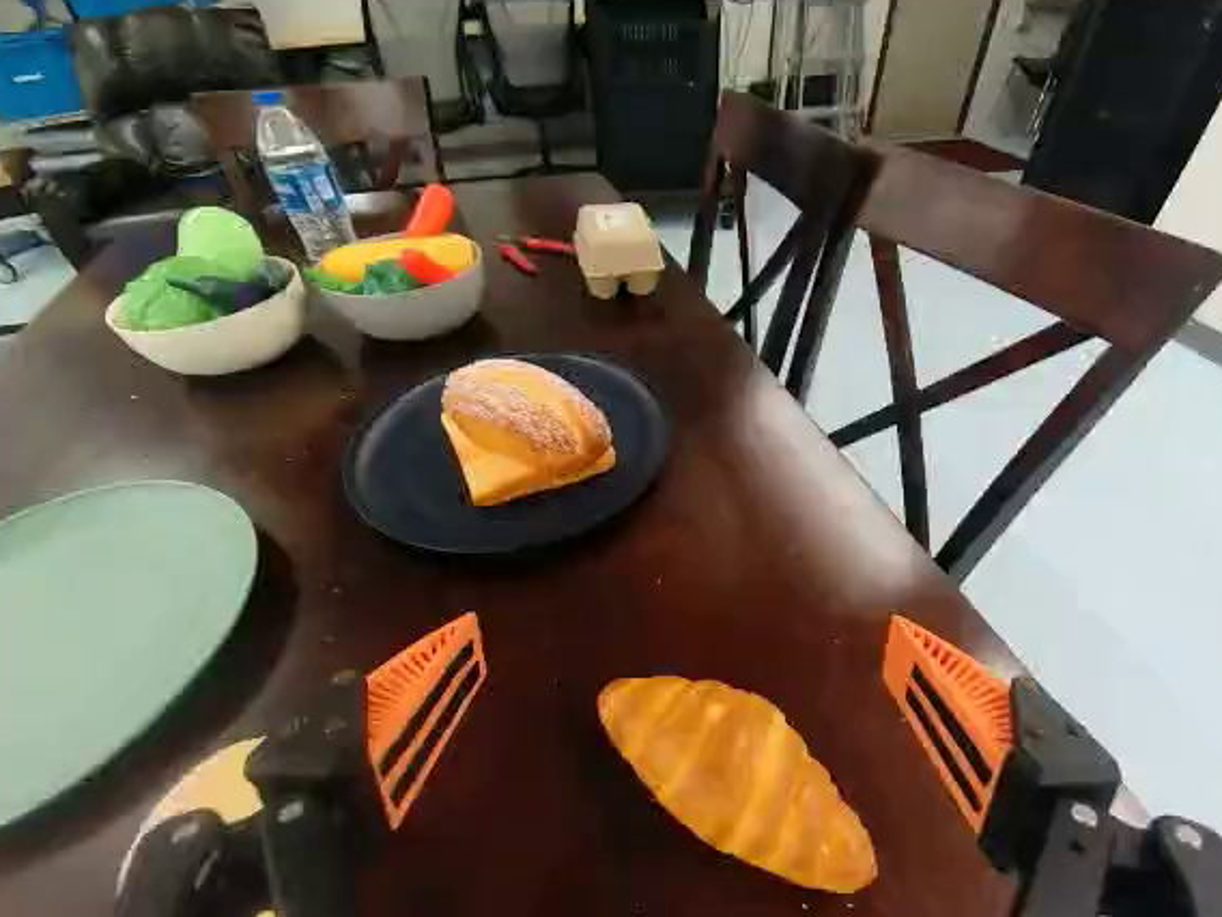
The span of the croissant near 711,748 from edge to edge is 6.1 cm.
